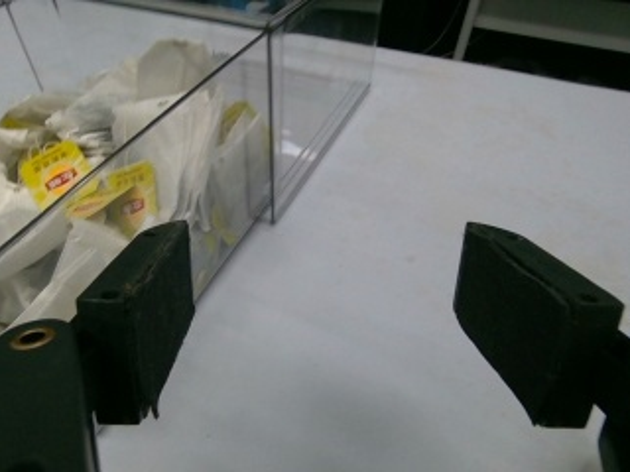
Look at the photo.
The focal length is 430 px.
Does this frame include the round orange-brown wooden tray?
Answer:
No
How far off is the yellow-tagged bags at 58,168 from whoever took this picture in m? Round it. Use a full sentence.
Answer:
Looking through the camera, the yellow-tagged bags at 58,168 is about 0.19 metres away.
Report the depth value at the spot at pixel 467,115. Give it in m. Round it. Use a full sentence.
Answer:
The z-distance from the camera to the spot at pixel 467,115 is 0.34 metres.
